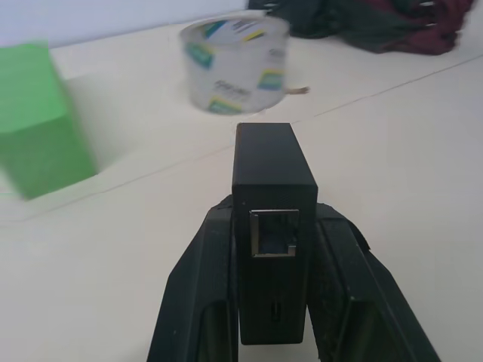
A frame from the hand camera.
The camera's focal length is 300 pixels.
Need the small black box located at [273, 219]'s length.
roughly 2.7 in
